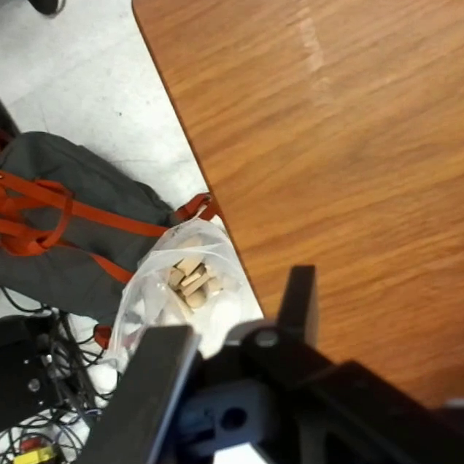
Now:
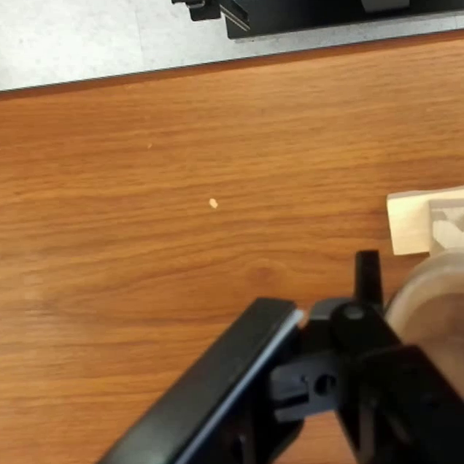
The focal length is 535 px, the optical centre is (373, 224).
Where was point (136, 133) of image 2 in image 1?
out of view
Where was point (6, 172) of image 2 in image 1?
[275, 9]
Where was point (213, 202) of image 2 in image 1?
out of view
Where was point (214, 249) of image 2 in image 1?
out of view
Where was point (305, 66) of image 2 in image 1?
out of view
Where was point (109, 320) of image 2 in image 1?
[442, 156]
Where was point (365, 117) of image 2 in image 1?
out of view
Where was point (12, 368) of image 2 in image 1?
[330, 260]
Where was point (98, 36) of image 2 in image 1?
hidden
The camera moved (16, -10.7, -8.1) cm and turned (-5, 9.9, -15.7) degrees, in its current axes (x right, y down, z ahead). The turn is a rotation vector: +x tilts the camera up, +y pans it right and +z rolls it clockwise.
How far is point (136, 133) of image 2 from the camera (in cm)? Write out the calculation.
Match in image 1: out of view, so can't triangulate
Depth ≈ 30.6 cm
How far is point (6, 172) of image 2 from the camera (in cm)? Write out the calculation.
Match in image 1: (275, 9)
Lens distortion: small
With the camera's turn undone = (275, 9) rotated by (5, -9.9, 15.7) degrees = (245, -90)
Disparity in y = -90 − 172 = -262 px
Pixels from centre = -90 − 224 = -314 px
Depth = (focal length × move down − pixels from centre × move ahead) / disparity = (535 × (-10.7) − (-314) × (-8.1)) / (-262) = (-5724.5 − 2543.4) / (-262) = -8267.9 / (-262) = 31.6 cm
